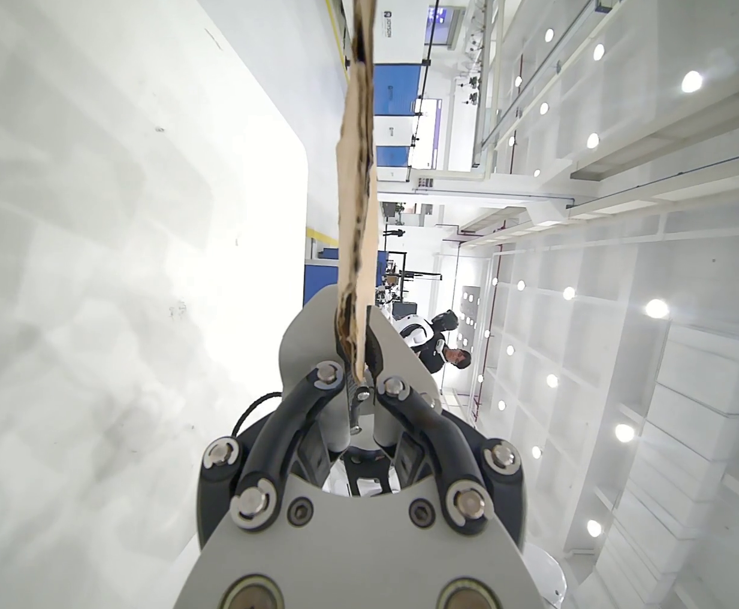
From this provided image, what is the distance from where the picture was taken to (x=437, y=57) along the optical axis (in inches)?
233.01

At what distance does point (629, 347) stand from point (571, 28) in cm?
480.7

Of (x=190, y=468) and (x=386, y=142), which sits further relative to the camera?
(x=386, y=142)

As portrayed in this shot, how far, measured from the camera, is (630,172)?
430.7cm

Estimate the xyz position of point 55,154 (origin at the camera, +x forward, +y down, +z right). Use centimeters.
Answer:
(15.9, -9.5, -19.7)

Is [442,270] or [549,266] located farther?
[442,270]

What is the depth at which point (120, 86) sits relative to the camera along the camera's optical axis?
199 mm

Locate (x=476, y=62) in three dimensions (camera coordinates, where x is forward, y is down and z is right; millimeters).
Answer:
(5903, -5057, 2227)

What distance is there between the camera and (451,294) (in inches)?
283.94

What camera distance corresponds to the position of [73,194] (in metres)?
0.17

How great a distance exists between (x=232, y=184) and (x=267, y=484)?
0.40 m

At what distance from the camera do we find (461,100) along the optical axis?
6.28 meters

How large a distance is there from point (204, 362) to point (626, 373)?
5.75 m

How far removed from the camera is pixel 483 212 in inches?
285.34

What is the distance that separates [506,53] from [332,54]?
5.19m

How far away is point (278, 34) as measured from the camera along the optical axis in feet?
6.14

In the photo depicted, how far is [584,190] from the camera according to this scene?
5150mm

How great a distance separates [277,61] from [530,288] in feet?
20.52

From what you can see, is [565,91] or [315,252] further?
[565,91]

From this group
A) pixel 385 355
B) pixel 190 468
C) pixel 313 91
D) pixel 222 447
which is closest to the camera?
pixel 222 447

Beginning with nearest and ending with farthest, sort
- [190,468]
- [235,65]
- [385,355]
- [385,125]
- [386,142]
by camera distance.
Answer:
[385,355] → [190,468] → [235,65] → [385,125] → [386,142]

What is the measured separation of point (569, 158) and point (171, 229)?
6.50m

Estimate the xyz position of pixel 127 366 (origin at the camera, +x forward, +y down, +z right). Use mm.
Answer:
(226, 52, -204)
